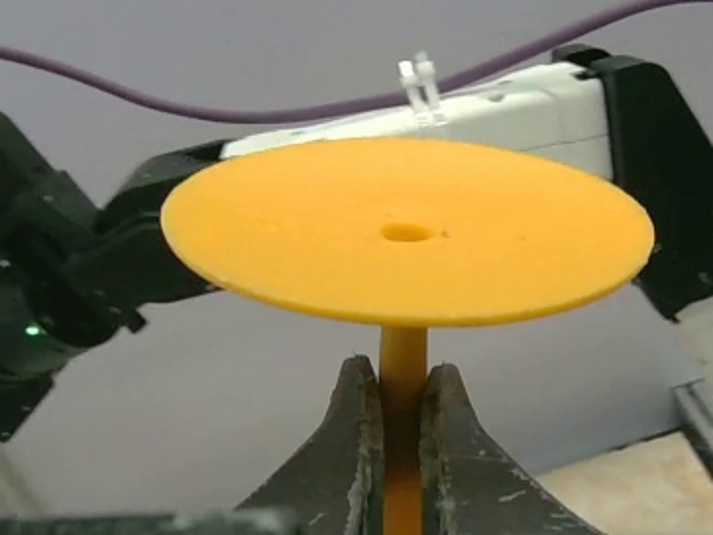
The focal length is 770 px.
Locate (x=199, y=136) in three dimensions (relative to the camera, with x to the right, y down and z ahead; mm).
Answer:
(-146, -122, 732)

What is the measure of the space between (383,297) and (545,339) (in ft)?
2.403

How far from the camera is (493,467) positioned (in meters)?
0.093

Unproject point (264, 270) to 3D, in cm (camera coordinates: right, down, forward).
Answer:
(-1.3, 0.0, 10.7)

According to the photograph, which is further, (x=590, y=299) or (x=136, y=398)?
(x=136, y=398)

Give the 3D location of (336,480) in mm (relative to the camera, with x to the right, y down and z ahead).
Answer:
(-2, 25, 89)

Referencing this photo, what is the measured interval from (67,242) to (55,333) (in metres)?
0.045

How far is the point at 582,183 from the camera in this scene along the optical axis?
13.1cm

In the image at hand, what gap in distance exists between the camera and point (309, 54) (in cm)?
69.7

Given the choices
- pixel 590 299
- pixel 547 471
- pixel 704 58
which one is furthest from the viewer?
pixel 547 471

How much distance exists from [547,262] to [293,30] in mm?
624

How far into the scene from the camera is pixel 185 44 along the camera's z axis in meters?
0.694

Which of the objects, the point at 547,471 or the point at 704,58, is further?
the point at 547,471

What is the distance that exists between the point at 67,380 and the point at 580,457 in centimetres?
56.5

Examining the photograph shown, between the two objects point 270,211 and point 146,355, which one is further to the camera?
point 146,355

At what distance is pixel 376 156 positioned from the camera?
14.3 cm

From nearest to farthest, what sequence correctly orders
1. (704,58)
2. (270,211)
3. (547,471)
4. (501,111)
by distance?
(270,211)
(501,111)
(704,58)
(547,471)

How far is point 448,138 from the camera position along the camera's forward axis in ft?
1.148

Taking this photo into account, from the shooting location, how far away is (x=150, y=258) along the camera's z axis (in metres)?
0.343

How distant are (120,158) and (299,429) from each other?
0.342m

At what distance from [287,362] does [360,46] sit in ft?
1.095

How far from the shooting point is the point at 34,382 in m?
0.440

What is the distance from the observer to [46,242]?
1.185 feet
